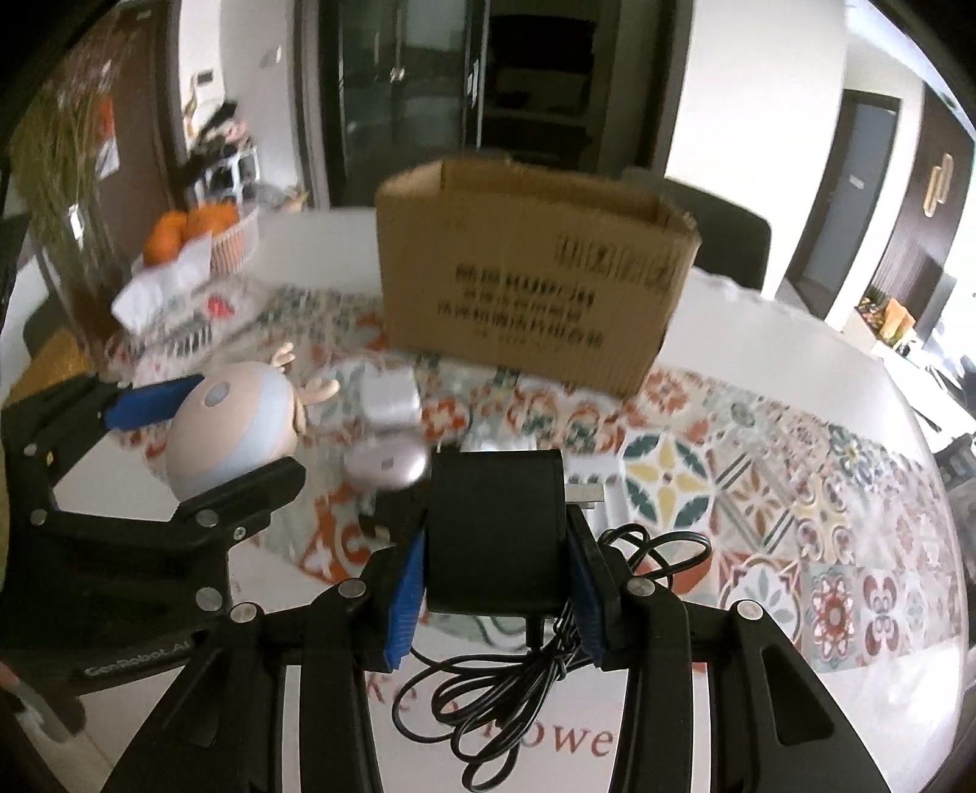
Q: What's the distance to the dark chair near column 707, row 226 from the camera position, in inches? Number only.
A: 24
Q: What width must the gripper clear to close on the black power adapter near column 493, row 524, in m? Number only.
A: 0.04
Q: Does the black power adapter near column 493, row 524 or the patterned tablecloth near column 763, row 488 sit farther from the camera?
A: patterned tablecloth
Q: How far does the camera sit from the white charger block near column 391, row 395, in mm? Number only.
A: 269
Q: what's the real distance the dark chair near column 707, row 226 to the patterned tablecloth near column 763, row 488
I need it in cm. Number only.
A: 61
